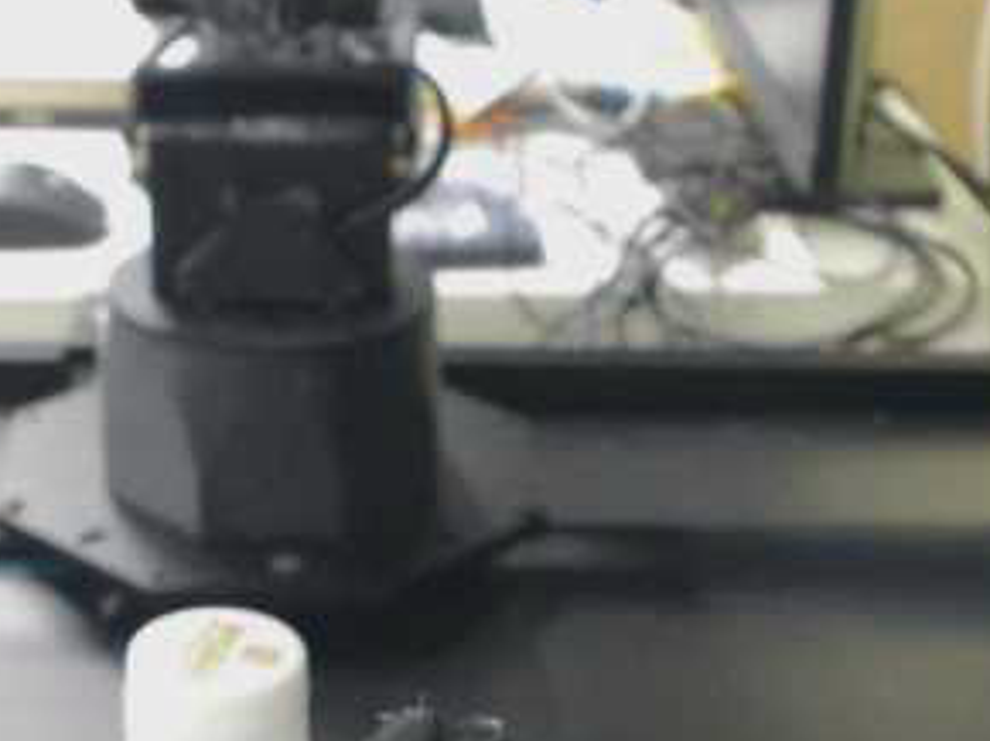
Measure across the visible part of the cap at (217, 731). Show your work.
Real size ≈ 3.3 cm
Endpoints: (122, 735), (310, 728)
Apparent size = √((310 − 122)² + (735 − 728)²) = 188 px
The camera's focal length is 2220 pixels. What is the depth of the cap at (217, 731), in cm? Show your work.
Distance from the camera = focal length × real size / apparent size = 2220 × 3.3 / 188 = 39.0 cm
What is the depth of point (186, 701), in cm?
37.2
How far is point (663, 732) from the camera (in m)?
0.685
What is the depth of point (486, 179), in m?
1.206
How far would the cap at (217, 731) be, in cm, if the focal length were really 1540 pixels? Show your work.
Distance from the camera = focal length × real size / apparent size = 1540 × 3.3 / 188 = 27.0 cm
